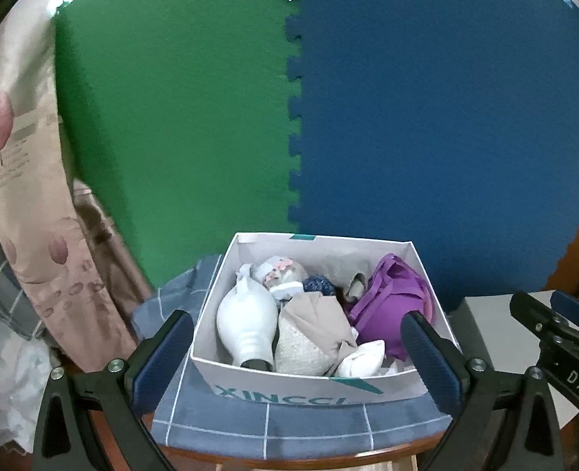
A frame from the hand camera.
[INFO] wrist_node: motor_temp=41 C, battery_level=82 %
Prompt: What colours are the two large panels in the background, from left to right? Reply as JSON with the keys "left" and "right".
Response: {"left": "green", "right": "blue"}

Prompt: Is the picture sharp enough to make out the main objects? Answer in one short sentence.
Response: Yes, the main objects are clear and evenly lit.

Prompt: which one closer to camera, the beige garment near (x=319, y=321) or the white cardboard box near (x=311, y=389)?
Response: the white cardboard box

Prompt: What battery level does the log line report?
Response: 82 %

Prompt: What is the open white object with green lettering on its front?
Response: A box

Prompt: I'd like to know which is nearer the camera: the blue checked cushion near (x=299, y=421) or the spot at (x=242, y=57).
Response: the blue checked cushion near (x=299, y=421)

